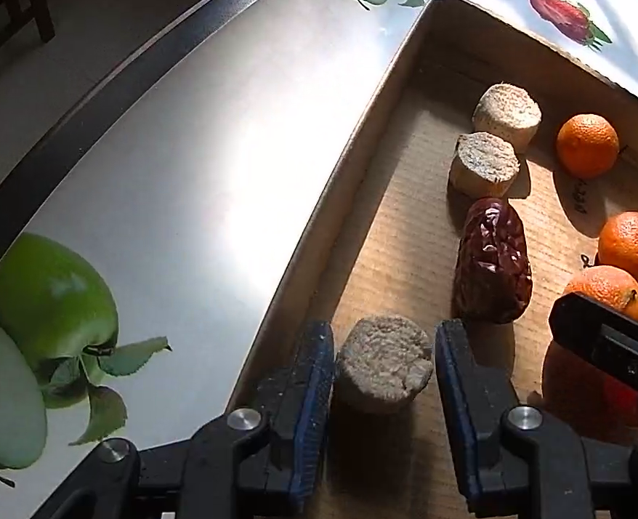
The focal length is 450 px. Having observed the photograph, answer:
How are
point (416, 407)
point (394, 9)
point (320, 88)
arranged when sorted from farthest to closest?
point (394, 9), point (320, 88), point (416, 407)

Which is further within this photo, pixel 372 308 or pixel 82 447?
pixel 372 308

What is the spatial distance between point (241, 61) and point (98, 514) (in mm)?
156

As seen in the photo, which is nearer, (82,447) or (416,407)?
(82,447)

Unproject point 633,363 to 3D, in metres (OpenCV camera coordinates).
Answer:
(0.084, 0.031, 0.098)

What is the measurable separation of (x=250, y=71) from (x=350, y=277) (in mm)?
88

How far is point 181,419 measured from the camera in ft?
0.419

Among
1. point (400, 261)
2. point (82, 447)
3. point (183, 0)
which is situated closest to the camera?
point (82, 447)

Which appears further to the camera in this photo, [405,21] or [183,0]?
[183,0]

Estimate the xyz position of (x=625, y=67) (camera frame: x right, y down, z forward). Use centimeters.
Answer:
(22.5, -14.1, 25.1)

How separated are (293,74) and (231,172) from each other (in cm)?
5.3

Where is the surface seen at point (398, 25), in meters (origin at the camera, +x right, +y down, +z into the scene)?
(0.040, -0.125, 0.213)

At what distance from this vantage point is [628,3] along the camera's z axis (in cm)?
31.0

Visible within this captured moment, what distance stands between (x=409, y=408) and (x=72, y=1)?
1.663 meters

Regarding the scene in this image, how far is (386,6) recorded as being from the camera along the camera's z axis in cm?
21.3

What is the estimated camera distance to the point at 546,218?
175 mm

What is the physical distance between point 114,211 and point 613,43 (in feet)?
1.158

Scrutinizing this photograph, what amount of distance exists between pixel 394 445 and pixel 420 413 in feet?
0.045

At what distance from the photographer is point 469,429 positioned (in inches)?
2.98

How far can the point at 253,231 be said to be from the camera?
0.509 ft

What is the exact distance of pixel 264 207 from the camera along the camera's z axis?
0.522 ft

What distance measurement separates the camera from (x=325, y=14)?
187 mm

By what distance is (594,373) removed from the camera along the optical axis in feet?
0.484
